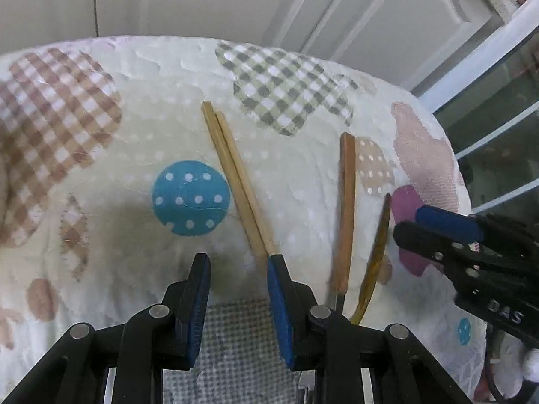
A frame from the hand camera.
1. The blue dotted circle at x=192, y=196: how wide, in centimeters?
4.1 cm.
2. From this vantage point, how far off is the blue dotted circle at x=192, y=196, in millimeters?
137 mm.
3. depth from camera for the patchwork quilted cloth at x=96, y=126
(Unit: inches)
5.3 in.
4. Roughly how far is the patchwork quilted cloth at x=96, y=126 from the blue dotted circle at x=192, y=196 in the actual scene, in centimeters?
7.1 cm.
